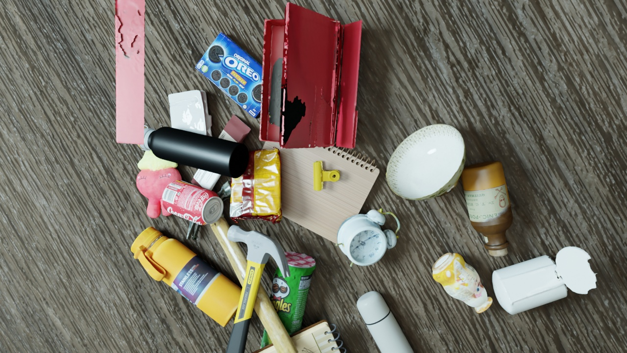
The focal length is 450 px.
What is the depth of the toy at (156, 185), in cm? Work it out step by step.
Endpoints: (151, 151), (151, 218)
Physical size ≈ 12.9 cm
Size in pixels = 218 - 151 = 67 px
Depth = focal length × physical size / size in pixels = 450 × 12.9 / 67 = 86.6 cm
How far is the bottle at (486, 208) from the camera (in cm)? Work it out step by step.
Endpoints: (480, 163), (498, 256)
Physical size ≈ 15.9 cm
Size in pixels = √((498 - 480)² + (256 - 163)²) = 95 px
Depth = focal length × physical size / size in pixels = 450 × 15.9 / 95 = 75.3 cm
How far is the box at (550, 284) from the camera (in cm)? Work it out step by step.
Endpoints: (494, 292), (590, 265)
Physical size ≈ 16.1 cm
Size in pixels = √((590 - 494)² + (292 - 265)²) = 100 px
Depth = focal length × physical size / size in pixels = 450 × 16.1 / 100 = 72.5 cm
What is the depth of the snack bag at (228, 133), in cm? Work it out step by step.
Endpoints: (241, 120), (200, 186)
Physical size ≈ 14.6 cm
Size in pixels = √((241 - 200)² + (186 - 120)²) = 78 px
Depth = focal length × physical size / size in pixels = 450 × 14.6 / 78 = 84.2 cm
